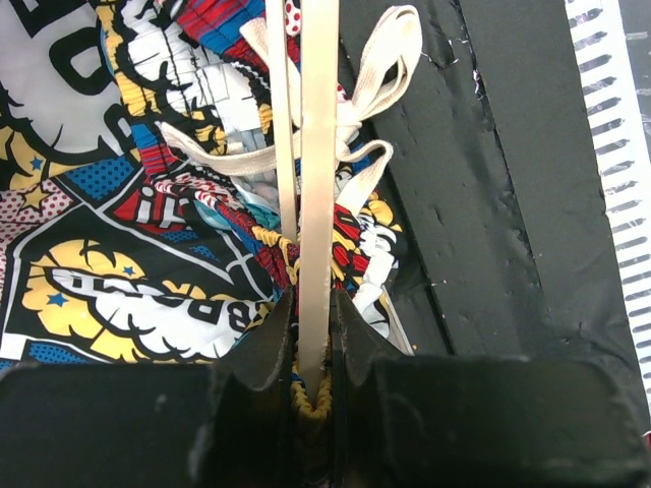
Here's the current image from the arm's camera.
Question: What is the direct line distance between the white drawstring at column 378, row 61 and point column 380, row 354? Not visible? Then just say "None".
Answer: ~0.15 meters.

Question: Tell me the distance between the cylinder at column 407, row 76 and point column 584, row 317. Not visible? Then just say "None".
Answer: None

Question: Is point column 241, row 55 in excess of 0.3 meters from the lens? (yes/no)
Answer: No.

